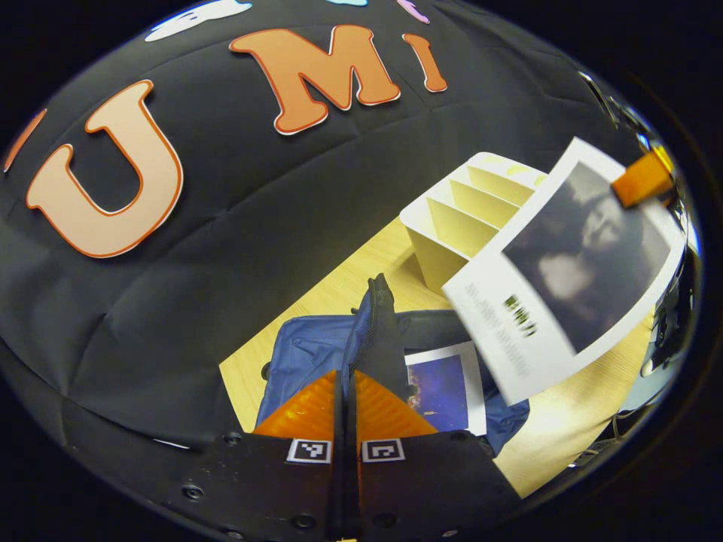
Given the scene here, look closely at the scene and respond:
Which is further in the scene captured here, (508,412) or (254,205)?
(254,205)

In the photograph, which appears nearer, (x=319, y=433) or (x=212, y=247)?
(x=319, y=433)

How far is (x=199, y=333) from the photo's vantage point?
0.46 metres

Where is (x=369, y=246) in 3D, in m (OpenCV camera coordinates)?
(0.023, -0.079, 0.682)

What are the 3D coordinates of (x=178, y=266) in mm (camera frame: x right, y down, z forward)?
(-337, -13, 354)

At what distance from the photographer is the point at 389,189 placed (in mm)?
632

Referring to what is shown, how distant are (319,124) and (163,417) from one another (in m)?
0.87

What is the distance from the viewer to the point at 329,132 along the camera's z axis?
16.27 inches

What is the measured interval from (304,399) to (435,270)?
1.253 ft

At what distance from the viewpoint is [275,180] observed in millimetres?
402

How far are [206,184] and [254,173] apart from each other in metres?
0.09

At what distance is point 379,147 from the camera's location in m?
0.53

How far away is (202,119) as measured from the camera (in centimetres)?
24.4

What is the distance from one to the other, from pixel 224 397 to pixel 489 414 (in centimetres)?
66.1

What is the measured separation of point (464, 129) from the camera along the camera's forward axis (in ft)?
2.22

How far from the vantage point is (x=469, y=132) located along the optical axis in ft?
2.30

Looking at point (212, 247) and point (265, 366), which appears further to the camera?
point (265, 366)
